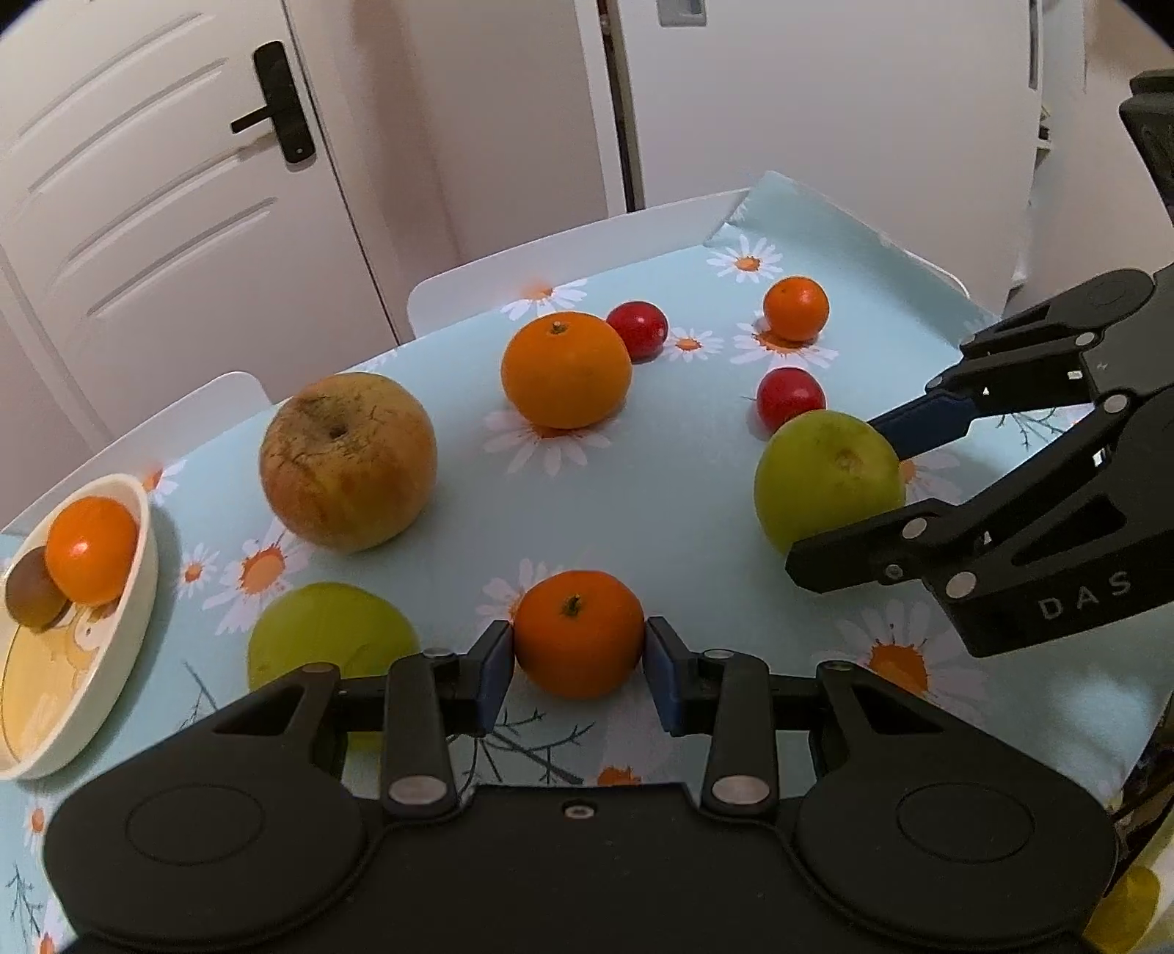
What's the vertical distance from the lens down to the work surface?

Roughly 16.2 cm.

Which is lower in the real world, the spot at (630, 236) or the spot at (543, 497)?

The spot at (543, 497).

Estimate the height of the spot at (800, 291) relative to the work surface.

Roughly 2.8 cm.

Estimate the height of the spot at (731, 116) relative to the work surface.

Roughly 8.4 cm.

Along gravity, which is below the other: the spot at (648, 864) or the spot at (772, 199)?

The spot at (772, 199).

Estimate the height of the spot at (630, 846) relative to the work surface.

Roughly 10.0 cm.

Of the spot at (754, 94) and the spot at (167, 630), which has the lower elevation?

The spot at (167, 630).

